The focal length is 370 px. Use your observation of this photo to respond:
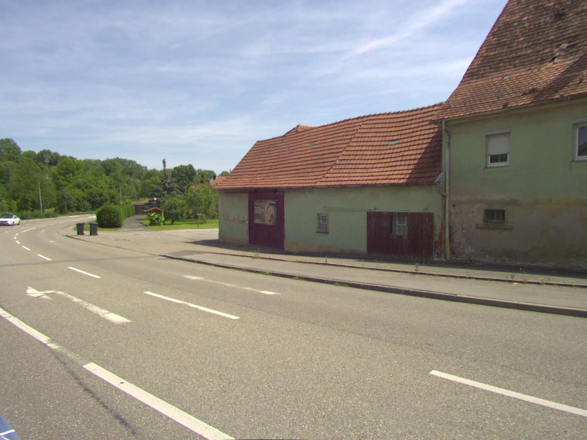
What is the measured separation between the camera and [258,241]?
2317cm

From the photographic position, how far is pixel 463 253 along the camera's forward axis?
13649 millimetres

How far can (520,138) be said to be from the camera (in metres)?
12.2

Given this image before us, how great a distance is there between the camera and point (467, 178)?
13.5 m

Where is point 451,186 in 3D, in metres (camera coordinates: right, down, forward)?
(5.77, -1.18, 13.87)

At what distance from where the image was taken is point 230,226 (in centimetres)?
2612

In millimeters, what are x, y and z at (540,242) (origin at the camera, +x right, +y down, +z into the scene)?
(7580, 683, 11867)

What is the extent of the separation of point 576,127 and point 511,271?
446cm

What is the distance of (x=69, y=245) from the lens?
2386 cm

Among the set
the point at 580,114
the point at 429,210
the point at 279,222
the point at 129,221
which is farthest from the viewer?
the point at 129,221

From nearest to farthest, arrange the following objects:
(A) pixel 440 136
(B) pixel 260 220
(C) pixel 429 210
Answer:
(C) pixel 429 210
(A) pixel 440 136
(B) pixel 260 220

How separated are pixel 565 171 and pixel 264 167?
17.4 m

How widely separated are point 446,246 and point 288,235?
8.99m

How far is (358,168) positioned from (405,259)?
5.07 meters

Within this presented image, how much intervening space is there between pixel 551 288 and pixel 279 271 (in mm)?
6453

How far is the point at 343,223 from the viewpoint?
17.4 m

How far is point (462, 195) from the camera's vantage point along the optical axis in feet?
44.6

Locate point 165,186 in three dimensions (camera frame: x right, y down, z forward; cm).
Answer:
(-2310, -592, 6460)

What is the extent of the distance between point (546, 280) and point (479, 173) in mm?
5360

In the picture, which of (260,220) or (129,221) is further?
(129,221)

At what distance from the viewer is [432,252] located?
46.4 feet

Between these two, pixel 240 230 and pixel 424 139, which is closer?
pixel 424 139

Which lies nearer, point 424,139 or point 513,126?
point 513,126
